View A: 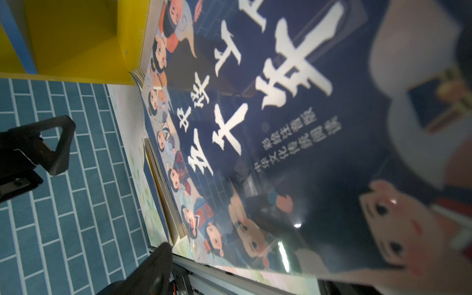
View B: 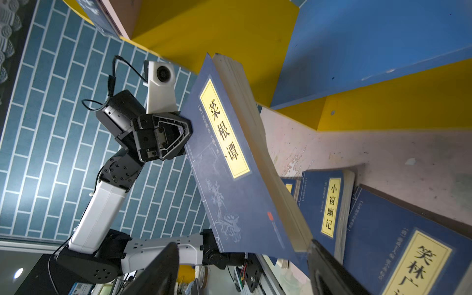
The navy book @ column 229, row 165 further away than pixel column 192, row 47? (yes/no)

no

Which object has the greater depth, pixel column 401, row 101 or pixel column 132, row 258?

pixel column 132, row 258

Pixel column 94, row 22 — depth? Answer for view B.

21.8 cm

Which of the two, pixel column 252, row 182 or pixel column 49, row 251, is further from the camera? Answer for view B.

pixel column 49, row 251

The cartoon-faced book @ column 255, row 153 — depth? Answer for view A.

7.9 cm

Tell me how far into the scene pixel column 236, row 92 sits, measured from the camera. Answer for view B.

14.9 cm

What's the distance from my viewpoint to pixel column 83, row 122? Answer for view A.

63.5 cm

